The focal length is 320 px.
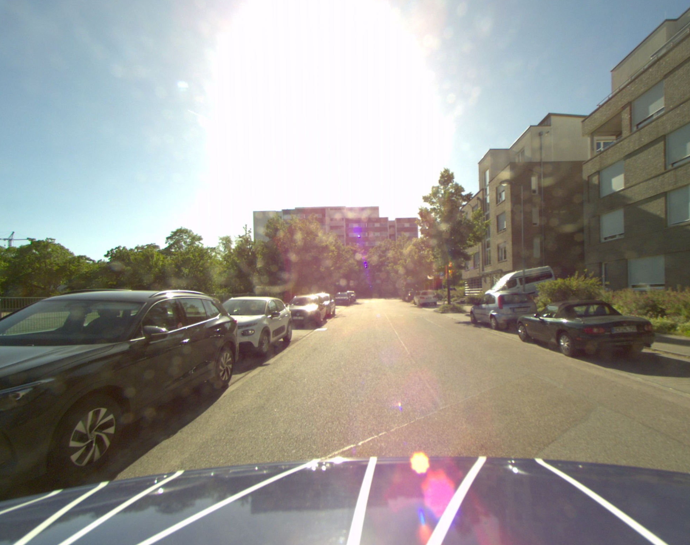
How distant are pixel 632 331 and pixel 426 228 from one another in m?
16.1

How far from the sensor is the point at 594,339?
587 cm

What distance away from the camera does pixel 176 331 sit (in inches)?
177

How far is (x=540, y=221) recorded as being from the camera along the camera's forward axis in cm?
2806

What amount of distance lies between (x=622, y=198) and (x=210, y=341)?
2294 centimetres

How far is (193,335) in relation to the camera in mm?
4914

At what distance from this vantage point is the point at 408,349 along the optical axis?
8.90m

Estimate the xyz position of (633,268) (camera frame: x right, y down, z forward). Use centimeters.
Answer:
(1647, -21, 1693)

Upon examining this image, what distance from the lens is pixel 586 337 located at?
6229 millimetres

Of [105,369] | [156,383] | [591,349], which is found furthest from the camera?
[591,349]

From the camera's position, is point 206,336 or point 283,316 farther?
point 283,316

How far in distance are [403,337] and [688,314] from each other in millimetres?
8987

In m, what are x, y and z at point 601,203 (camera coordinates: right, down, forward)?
(16.37, -4.35, 19.42)

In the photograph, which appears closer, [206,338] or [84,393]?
[84,393]

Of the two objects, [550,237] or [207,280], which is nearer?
[550,237]

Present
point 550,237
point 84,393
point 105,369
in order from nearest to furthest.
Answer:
point 84,393, point 105,369, point 550,237

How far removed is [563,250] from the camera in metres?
27.5

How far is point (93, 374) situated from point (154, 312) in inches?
54.2

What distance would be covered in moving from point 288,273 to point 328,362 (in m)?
26.6

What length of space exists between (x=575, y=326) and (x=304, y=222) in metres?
30.3

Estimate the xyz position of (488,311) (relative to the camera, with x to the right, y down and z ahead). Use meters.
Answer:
(5.81, 1.56, 12.40)

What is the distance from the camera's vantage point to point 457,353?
8.15 m

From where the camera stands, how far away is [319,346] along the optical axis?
33.6 feet
